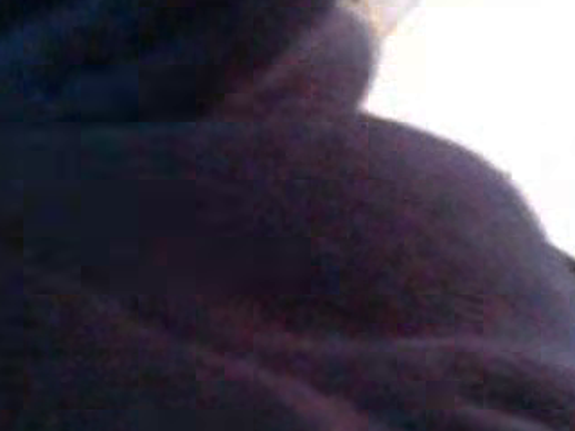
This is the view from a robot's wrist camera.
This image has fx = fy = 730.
How far is the surface at (358,293) from where the picture was taken (centimeters)? 5.5 cm
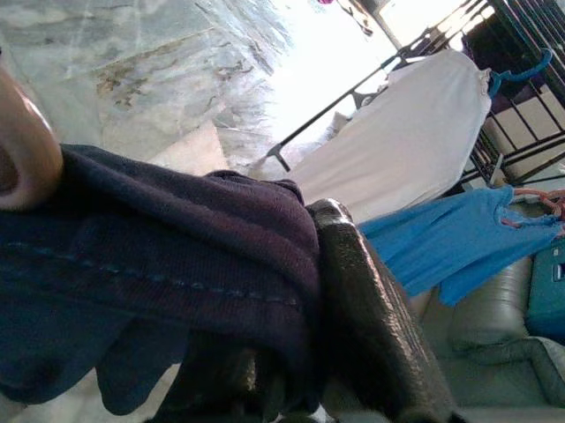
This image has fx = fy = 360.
How far is the cloth near (168,256) from where the picture was taken (centimeters)? 6.0 cm
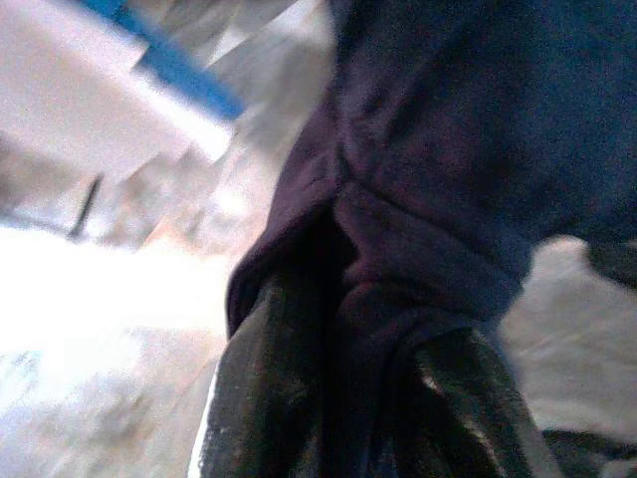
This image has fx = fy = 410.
How far is the dark cloth near (418,199) from where the picture was taken (centimeters)? 6.8 cm
